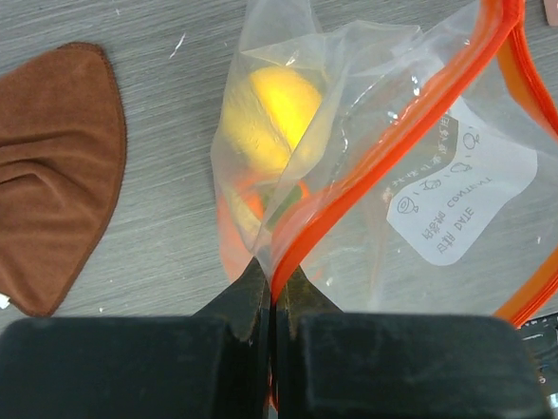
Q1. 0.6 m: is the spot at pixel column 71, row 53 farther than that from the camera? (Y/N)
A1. N

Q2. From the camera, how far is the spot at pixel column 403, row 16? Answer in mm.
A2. 339 mm

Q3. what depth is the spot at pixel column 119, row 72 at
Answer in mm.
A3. 329 mm

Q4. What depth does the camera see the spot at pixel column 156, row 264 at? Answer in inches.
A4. 15 in

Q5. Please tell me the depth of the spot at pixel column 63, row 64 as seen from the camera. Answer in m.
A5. 0.32 m

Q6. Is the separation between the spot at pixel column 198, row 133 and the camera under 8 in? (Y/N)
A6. N

